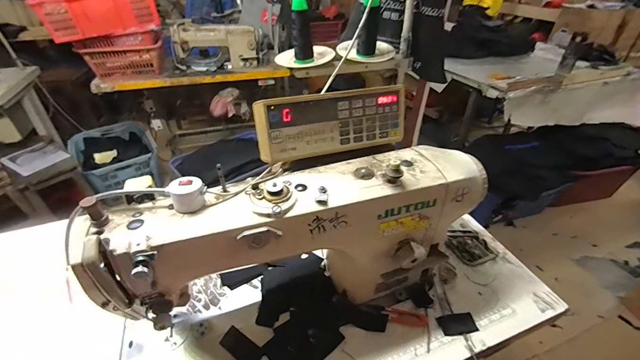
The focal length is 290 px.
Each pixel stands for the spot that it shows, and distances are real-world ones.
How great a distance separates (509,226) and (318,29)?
1.882 meters

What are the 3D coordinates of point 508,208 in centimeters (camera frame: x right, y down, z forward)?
(95.4, 14.2, 148.1)

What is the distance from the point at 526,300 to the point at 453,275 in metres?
0.122

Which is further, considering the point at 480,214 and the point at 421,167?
the point at 480,214

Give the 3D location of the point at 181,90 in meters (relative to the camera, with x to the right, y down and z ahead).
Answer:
(-1.066, -0.687, 2.261)

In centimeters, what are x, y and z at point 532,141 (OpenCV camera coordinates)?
(113.3, -20.2, 156.0)

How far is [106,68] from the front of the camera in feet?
4.392

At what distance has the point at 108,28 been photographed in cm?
124.2

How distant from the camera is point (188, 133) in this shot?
6.257ft

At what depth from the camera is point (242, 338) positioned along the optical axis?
45.3 centimetres

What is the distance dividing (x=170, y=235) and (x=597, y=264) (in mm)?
1837

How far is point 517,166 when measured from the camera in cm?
161.3

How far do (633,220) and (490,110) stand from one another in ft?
3.655

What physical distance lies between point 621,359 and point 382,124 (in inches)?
53.19

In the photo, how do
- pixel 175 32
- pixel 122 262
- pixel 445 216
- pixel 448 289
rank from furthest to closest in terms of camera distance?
pixel 175 32 → pixel 448 289 → pixel 445 216 → pixel 122 262

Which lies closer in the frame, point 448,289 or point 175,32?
point 448,289

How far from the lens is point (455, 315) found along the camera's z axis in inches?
19.14

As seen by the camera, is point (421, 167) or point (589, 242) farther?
point (589, 242)

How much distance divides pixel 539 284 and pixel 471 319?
0.552 feet

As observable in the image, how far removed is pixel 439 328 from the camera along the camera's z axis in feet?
1.547

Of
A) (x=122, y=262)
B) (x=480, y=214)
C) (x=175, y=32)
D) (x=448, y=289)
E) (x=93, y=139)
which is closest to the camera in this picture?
(x=122, y=262)

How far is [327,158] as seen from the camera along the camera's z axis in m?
0.429

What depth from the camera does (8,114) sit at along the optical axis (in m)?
1.365
